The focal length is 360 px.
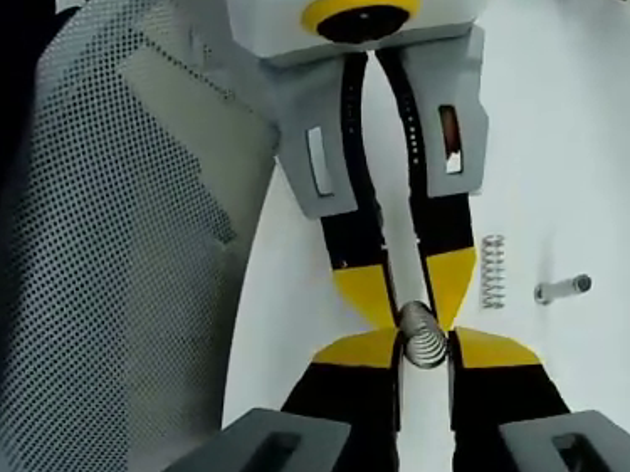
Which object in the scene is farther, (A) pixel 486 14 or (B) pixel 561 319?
(A) pixel 486 14

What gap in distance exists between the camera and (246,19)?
7.1 cm

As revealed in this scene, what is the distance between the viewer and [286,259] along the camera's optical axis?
0.255m

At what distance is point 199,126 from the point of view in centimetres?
24.6

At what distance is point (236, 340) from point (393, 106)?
0.222 m

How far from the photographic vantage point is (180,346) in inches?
9.71

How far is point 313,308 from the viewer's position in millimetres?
242

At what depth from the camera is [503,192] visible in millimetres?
242

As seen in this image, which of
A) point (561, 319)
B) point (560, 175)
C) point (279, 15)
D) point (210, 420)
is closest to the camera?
point (279, 15)

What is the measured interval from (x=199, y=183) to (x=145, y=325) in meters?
0.108

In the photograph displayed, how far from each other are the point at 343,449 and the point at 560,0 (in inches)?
19.60

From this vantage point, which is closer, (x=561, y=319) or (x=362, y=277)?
(x=362, y=277)

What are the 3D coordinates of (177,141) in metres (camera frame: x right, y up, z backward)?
(-0.099, 0.060, -0.230)

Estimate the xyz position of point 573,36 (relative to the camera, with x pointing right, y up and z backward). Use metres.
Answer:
(0.281, 0.222, -0.274)

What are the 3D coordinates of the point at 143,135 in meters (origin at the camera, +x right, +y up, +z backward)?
(-0.113, 0.057, -0.203)

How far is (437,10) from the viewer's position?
7.1 cm

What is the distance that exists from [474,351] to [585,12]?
1.511ft

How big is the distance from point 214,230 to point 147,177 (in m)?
0.079

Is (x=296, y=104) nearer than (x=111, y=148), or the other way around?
(x=296, y=104)

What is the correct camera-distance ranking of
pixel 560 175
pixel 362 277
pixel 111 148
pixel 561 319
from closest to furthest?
pixel 362 277 → pixel 111 148 → pixel 561 319 → pixel 560 175

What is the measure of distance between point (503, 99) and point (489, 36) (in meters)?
0.086

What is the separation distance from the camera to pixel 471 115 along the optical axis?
11.2 centimetres

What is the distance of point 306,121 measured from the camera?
123mm
